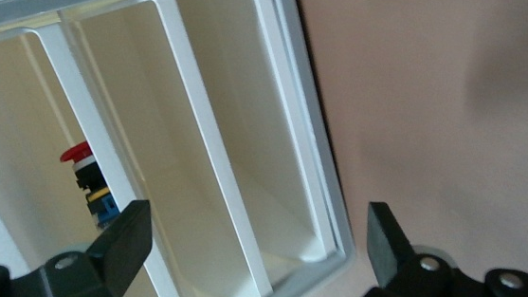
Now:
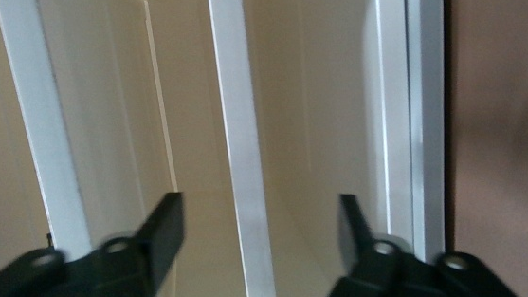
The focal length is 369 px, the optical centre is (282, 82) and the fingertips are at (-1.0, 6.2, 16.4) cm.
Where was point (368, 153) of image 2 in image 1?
[281, 120]
